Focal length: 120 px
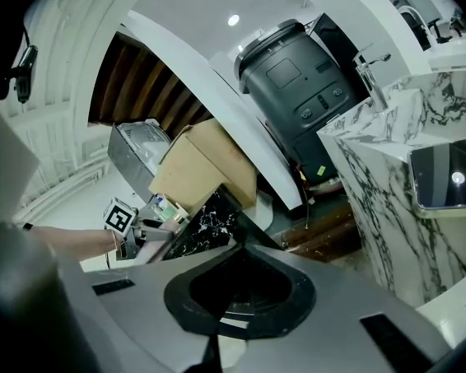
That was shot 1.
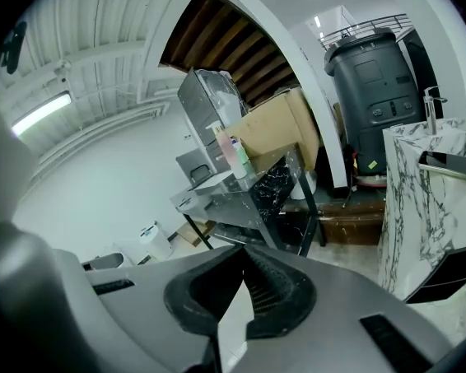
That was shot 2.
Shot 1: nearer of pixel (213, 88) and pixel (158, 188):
pixel (213, 88)
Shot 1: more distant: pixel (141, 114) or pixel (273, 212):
pixel (141, 114)
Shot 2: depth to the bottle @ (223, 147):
443 millimetres
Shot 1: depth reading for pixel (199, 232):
348 millimetres
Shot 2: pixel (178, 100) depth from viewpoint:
2724 millimetres
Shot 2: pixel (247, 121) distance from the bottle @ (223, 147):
379 millimetres
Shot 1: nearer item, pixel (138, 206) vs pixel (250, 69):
pixel (250, 69)
